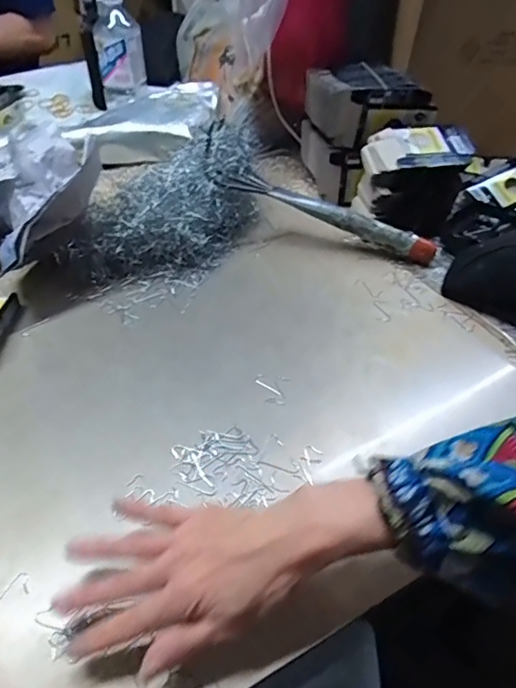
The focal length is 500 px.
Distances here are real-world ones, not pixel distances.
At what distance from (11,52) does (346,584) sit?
1282mm

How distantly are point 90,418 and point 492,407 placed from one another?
0.37 m

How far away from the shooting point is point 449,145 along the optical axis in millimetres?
630

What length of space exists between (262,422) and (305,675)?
0.20 metres

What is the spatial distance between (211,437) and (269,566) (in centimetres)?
15.4

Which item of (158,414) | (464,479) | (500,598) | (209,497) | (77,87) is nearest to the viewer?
(464,479)

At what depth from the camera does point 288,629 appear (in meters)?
0.33

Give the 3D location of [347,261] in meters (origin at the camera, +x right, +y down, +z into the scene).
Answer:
(0.111, -0.101, 0.626)

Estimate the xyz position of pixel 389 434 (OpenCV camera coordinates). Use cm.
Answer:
(11.6, 8.0, 44.1)

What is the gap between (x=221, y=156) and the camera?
0.59 m

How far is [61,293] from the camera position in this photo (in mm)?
566

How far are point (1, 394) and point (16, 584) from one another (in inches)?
7.41

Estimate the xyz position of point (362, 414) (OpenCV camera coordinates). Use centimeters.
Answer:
(9.6, 6.5, 45.8)

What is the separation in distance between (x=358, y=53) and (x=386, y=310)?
0.38m

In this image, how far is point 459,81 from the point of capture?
0.78m

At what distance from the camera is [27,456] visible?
1.369 ft

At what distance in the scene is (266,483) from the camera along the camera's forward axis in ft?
1.32

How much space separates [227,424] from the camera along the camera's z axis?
447 mm

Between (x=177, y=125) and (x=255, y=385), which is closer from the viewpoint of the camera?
(x=255, y=385)

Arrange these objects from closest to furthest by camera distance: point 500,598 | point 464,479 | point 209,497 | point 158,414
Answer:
point 464,479 < point 500,598 < point 209,497 < point 158,414

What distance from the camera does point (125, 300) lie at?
0.56m

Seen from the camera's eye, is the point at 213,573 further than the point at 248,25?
No

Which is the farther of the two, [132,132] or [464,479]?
[132,132]
